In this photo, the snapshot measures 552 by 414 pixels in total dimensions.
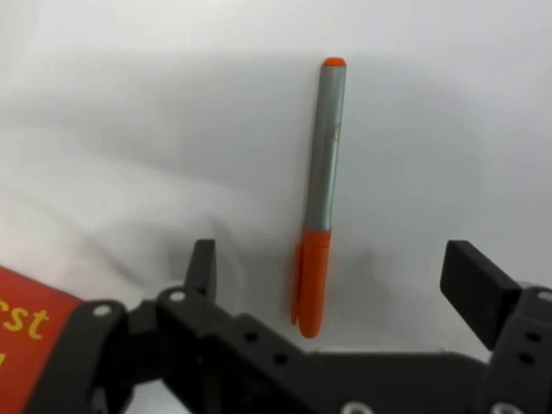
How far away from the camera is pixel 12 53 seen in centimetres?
16.0

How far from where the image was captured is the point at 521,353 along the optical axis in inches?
3.55

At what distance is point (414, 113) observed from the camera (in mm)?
192

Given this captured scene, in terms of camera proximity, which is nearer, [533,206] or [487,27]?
[487,27]

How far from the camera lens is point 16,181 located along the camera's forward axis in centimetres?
18.2

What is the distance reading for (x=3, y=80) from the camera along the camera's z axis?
16.4 cm

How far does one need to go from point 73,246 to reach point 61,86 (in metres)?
0.076

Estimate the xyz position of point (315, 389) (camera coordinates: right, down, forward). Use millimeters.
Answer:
(7, 32, 75)

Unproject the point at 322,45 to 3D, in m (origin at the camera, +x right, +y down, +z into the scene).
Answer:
(0.019, -0.066, 0.175)

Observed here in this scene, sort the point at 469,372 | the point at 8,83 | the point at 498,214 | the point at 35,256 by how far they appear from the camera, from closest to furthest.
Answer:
1. the point at 469,372
2. the point at 8,83
3. the point at 35,256
4. the point at 498,214

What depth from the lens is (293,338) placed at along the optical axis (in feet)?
0.769

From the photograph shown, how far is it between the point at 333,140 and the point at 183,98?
0.221 feet

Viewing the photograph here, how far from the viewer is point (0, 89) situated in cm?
16.5

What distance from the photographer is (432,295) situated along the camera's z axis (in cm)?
23.4

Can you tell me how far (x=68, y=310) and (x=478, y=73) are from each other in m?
0.217

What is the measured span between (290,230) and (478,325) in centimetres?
9.3

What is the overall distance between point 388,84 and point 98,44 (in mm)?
121

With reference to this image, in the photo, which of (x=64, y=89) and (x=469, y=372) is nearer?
(x=469, y=372)

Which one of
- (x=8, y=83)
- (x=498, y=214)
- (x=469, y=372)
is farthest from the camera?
(x=498, y=214)

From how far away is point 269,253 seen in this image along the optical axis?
0.694ft

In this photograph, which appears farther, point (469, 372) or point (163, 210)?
point (163, 210)

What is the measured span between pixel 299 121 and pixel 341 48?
0.034 m

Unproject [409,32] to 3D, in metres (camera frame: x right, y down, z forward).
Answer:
(0.054, -0.072, 0.178)
